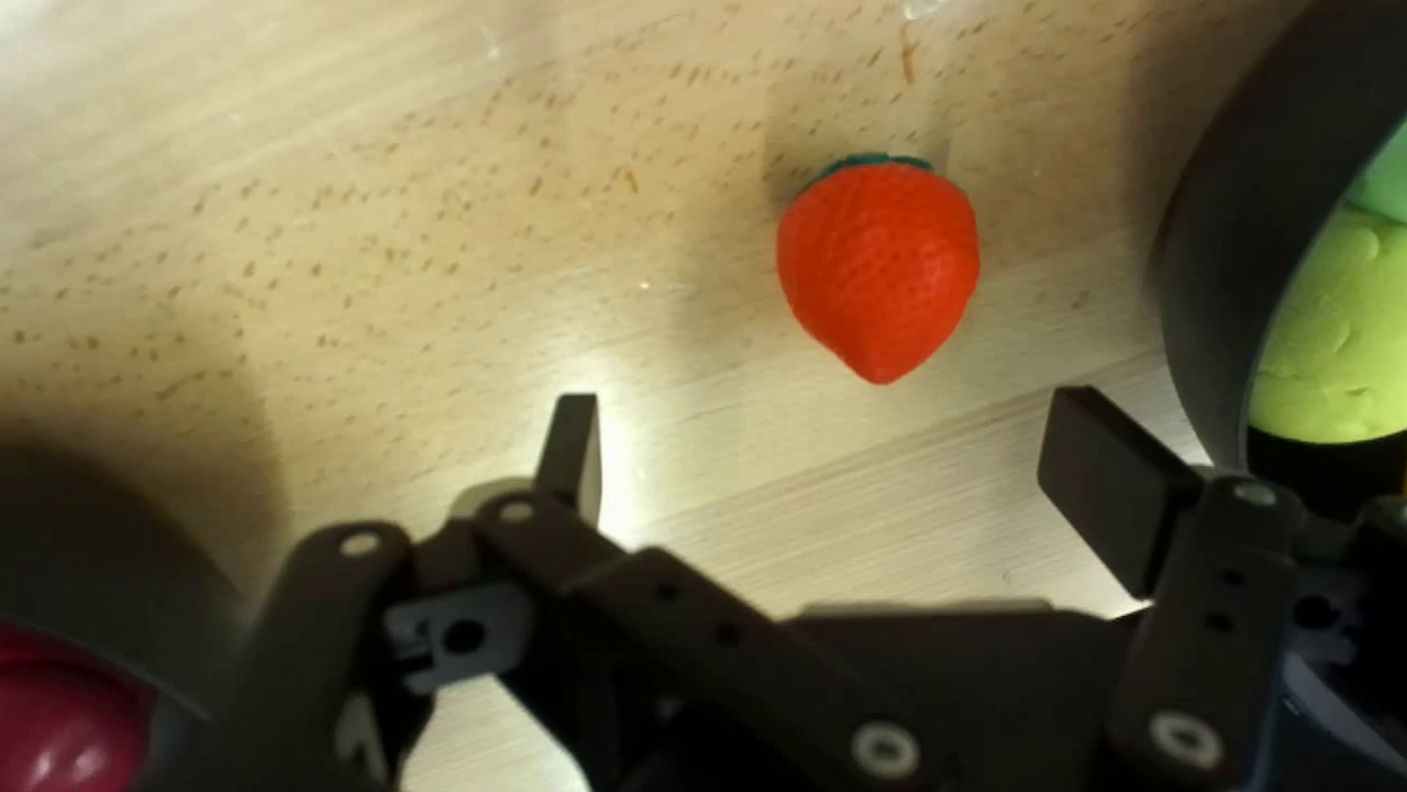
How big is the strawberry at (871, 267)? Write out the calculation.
Physical span ~ 4.3 cm
Edge pixels: (813, 338), (946, 178)
Apparent span = sqrt((946 - 813)**2 + (338 - 178)**2) = 208 px
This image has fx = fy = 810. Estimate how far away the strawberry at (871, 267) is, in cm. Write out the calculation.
Depth = focal length * physical span / apparent span = 810 * 4.3 / 208 = 16.7 cm
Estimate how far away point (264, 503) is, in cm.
21.5
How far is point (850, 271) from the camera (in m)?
0.164
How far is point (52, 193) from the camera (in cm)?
17.1
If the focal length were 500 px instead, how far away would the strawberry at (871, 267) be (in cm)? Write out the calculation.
Depth = focal length * physical span / apparent span = 500 * 4.3 / 208 = 10.3 cm
